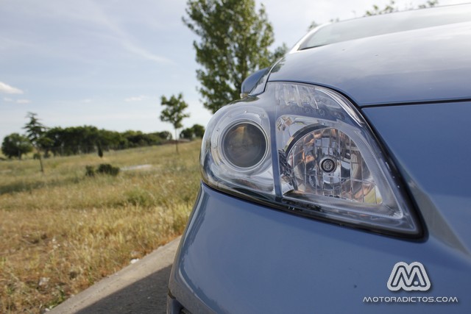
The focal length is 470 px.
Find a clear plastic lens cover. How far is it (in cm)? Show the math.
Position in the image: (305, 157)
Endpoints: (213, 119), (417, 225)
Size in the image = sqrt((417 - 213)^2 + (225 - 119)^2) = 230 px
True size ≈ 40.8 cm
Depth = focal length * true size / size in the image = 470 * 40.8 / 230 = 83.4 cm
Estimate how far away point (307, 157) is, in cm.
82.1
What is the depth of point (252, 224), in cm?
78.5
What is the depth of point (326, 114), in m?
0.832
